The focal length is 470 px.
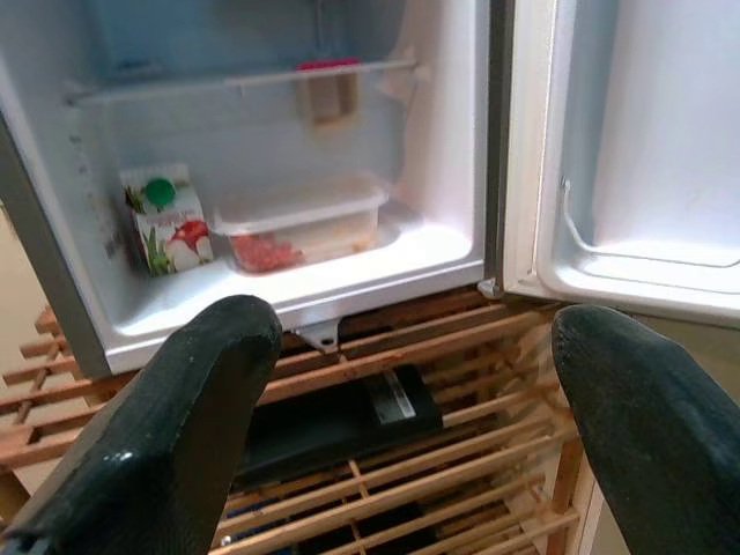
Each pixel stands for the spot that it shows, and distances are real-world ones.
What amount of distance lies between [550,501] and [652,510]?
738 millimetres

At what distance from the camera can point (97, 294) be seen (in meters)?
0.38

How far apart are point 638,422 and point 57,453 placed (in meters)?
0.41

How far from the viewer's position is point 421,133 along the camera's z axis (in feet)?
1.77

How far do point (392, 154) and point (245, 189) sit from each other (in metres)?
0.19

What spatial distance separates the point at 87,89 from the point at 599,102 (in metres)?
0.47

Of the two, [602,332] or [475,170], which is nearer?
[602,332]

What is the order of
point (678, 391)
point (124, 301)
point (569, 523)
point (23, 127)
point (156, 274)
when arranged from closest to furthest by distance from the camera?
1. point (678, 391)
2. point (23, 127)
3. point (124, 301)
4. point (156, 274)
5. point (569, 523)

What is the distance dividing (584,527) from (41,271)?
0.74 meters

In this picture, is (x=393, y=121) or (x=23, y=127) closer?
(x=23, y=127)

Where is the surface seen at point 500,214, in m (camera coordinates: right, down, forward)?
(0.115, -0.058, 0.437)

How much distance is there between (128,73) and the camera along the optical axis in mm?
570

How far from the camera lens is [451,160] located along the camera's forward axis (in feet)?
1.60

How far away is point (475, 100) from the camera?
42.4cm

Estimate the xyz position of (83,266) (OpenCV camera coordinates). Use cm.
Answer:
(-23.1, -0.8, 37.2)

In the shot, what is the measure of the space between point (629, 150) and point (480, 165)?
0.13 meters

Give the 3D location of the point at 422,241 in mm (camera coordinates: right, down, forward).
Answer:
(53, -41, 537)

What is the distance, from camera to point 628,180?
0.37 m

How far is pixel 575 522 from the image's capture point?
2.256 feet

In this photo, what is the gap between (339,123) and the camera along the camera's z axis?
0.53 meters

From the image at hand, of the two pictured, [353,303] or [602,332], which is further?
[353,303]

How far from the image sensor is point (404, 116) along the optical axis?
56.4 centimetres

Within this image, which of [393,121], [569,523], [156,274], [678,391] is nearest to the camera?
[678,391]
